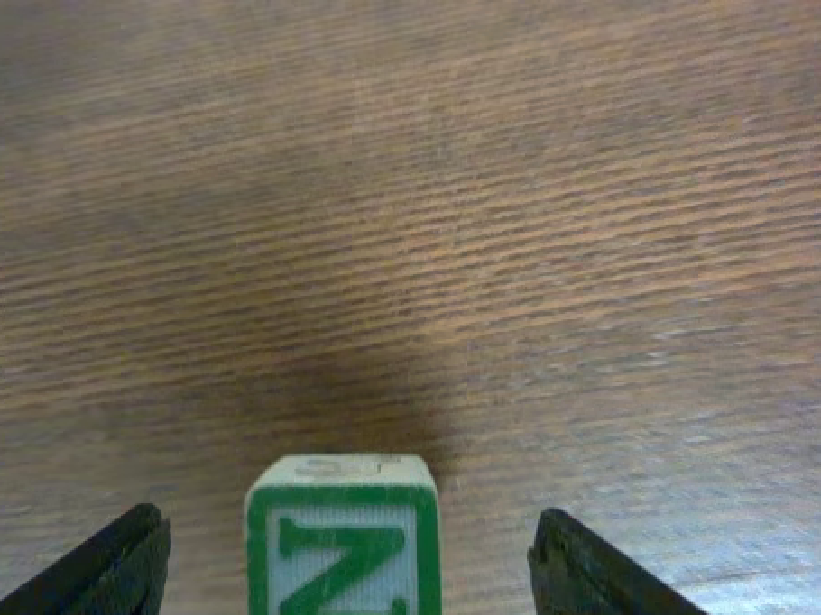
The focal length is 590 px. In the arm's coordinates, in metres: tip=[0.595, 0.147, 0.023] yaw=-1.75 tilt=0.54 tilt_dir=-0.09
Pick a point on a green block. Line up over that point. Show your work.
Green block: pixel (341, 540)
Spot straight below the gripper: (345, 538)
Gap right in the image ~ 0.000 m
Gap up in the image ~ 0.002 m
Image right, in the arm's axes = (cos(yaw), sin(yaw)) = (cos(-1.75), sin(-1.75)) = (-0.178, -0.984)
Image up, in the arm's axes = (-sin(yaw), cos(yaw)) = (0.984, -0.178)
Move = gap right * image right + gap up * image up = 0.000 * (-0.178, -0.984) + 0.002 * (0.984, -0.178) = (0.002, 0.000) m
New position = tip + move = (0.595, 0.147) + (0.002, 0.000) = (0.597, 0.147) m
Length of the move = sqrt(0.002**2 + 0.000**2) = 0.002 m
Lined up already (within 0.02 m)? 0.002 < 0.02, so yes
